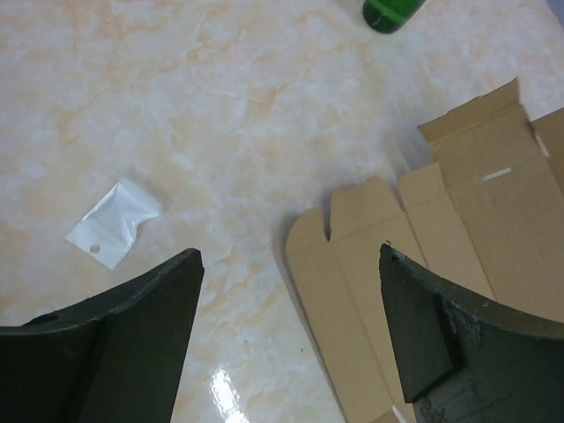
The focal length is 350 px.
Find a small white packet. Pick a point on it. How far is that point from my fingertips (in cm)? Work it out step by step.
Where the fingertips would meet: pixel (288, 256), depth ≈ 14.9 cm
Small white packet: pixel (104, 233), depth ≈ 30.6 cm
Forward = object depth − fingertip depth = 30.6 − 14.9 = 15.7 cm
Right of the fingertips ≈ -16.4 cm
Down from the fingertips ≈ 0.0 cm
Total distance = √(forward² + right² + down²) = √(15.7² + (-16.4)² + 0.0²) = 22.7 cm
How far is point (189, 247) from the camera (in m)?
0.325
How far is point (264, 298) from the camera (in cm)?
33.0
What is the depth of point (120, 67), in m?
0.354
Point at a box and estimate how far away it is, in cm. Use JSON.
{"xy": [480, 218], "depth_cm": 36.1}
